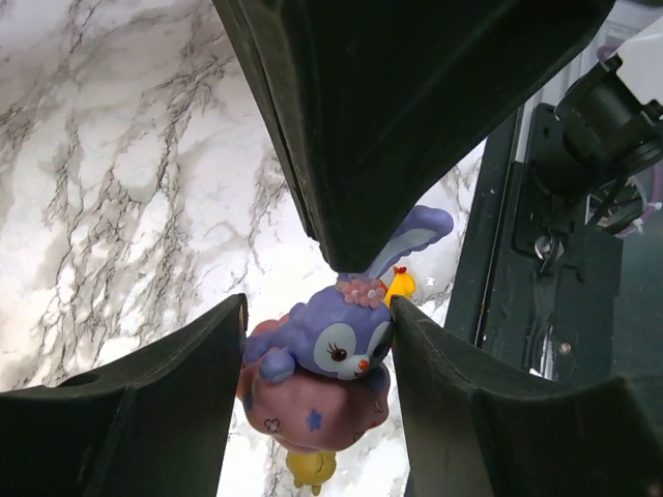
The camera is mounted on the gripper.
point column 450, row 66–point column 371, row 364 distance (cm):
8
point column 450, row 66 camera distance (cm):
8
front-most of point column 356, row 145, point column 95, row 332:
point column 356, row 145
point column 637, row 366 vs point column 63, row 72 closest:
point column 637, row 366
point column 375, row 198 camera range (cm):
10
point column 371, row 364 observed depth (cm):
12
